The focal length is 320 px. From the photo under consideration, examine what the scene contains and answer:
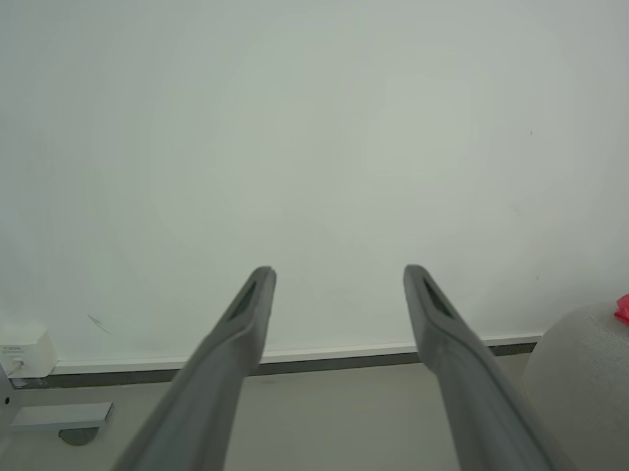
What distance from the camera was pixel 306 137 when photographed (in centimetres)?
57.0

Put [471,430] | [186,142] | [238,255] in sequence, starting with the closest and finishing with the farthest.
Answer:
[471,430] → [186,142] → [238,255]

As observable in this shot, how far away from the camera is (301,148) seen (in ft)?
1.893

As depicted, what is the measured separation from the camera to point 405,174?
61.8 cm

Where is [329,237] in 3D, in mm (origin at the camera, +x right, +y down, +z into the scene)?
(33, 5, 651)

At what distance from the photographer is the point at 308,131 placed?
56.7 cm

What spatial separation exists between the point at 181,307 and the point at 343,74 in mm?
546

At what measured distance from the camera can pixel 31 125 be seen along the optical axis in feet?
1.686

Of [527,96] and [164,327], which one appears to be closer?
[527,96]

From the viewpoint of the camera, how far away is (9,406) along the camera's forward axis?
1.785 ft

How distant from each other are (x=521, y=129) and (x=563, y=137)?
10.4 centimetres

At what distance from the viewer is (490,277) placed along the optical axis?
0.744m

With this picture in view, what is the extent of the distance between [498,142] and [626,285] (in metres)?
0.637

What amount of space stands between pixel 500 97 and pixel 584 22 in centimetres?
19.6

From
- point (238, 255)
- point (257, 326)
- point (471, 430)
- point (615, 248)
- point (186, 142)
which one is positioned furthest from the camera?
point (615, 248)

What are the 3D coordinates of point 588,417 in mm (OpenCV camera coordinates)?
(439, 292, 455)

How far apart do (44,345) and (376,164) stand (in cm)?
75.1

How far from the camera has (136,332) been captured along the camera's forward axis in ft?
2.233

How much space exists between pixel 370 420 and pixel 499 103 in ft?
2.275

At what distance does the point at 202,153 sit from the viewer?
1.841 feet

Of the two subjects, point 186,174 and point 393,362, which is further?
point 393,362

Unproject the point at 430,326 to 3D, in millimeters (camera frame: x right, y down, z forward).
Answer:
(30, 23, 79)

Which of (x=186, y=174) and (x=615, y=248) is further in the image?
(x=615, y=248)
